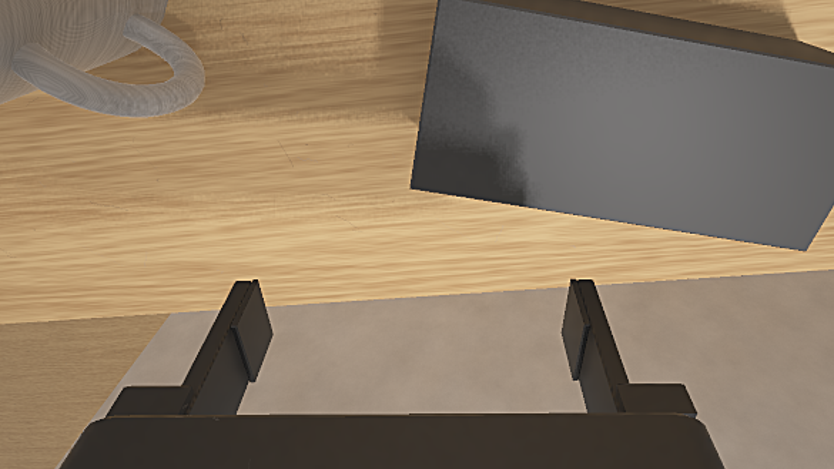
Relative to my fingers, the box seen at (640,116) is on my right.
The photo places the box seen at (640,116) at a depth of 15.7 cm.
With respect to the gripper tips, the lateral displacement of point (660,203) is 8.4 cm right.
Relative to the jaws, the side-to-side position of point (181,193) is 12.0 cm left.
